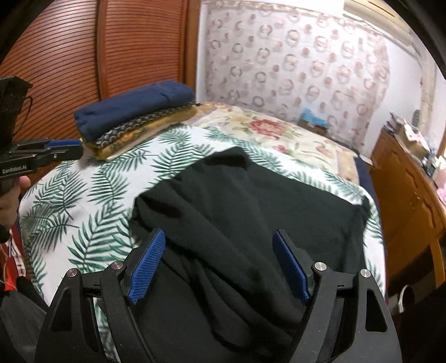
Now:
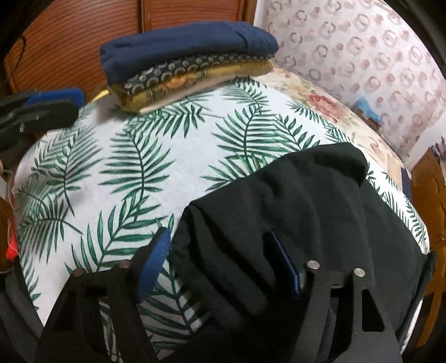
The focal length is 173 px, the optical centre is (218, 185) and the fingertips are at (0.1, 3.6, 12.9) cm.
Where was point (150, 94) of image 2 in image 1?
[112, 147]
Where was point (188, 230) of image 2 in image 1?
[136, 210]
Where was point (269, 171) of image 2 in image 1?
[178, 175]
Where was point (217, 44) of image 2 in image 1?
[148, 106]
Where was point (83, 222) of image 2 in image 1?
[79, 221]
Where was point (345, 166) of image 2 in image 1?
[231, 161]
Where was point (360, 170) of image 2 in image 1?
[241, 160]
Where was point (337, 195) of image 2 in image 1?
[223, 178]
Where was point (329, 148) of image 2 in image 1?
[218, 153]
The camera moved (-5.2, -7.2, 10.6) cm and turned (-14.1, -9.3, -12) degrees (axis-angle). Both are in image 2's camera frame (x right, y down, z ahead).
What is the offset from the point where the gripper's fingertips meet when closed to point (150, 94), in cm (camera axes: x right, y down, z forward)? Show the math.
Same point in image 1: (112, 147)
Lens distortion: too large to triangulate
Estimated depth: about 18.7 cm
Right of the camera: about -8.7 cm
Down from the camera: about -11.6 cm
From the fingertips = (right, down, depth) - fingertips = (-8.7, -11.6, 18.7) - (0.1, 3.6, 12.9) = (-8.8, -15.2, 5.8) cm
Is that point where the fingertips would close? no
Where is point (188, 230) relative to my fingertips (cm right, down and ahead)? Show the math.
Same point in image 1: (136, 210)
Lens distortion: small
Without the rotation = (136, 210) rotated by (14.1, 9.3, 12) degrees = (169, 153)
Parallax in y = 153 - 230 = -77 px
Pixels from centre = 153 - 185 = -32 px
Depth = (focal length * move down - pixels from centre * move ahead) / parallax = (173 * (-7.2) - (-32) * 10.6) / (-77) = (-1245.6 - (-339.2)) / (-77) = -906.4 / (-77) = 11.8 cm
Right of the camera = (x - centre x) * depth / focal length = (188 - 218) * 11.8 / 173 = -2.0 cm
Down from the camera = (y - centre y) * depth / focal length = (230 - 185) * 11.8 / 173 = 3.1 cm
From the fingertips = (right, down, depth) - fingertips = (-2.0, 3.1, 11.8) - (0.1, 3.6, 12.9) = (-2.1, -0.5, -1.1) cm
Is that point where the fingertips would close? maybe
